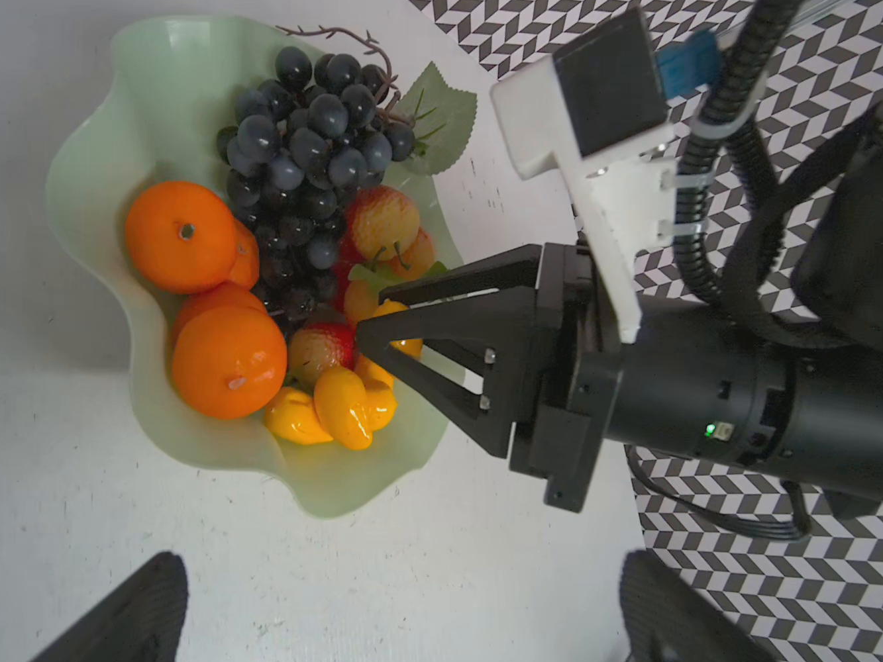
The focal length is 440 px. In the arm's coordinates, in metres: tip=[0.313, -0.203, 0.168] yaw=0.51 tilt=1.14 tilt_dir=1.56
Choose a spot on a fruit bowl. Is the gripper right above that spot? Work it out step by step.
Fruit bowl: pixel (94, 189)
Going straight down, the gripper lands at: (129, 545)
Gap right in the image ≈ -0.056 m
Gap up in the image ≈ 0.106 m
Image right, in the arm's axes = (cos(yaw), sin(yaw)) = (cos(0.51), sin(0.51)) = (0.873, 0.488)
Image up, in the arm's axes = (-sin(yaw), cos(yaw)) = (-0.488, 0.873)
Move = gap right × image right + gap up × image up = -0.056 × (0.873, 0.488) + 0.106 × (-0.488, 0.873) = (-0.101, 0.065) m
Target = tip + move = (0.313, -0.203) + (-0.101, 0.065) = (0.212, -0.138) m
Length of the move = √((-0.101)² + 0.065²) = 0.120 m
Lined up (within 0.02 m)? 0.120 ≥ 0.02, so no
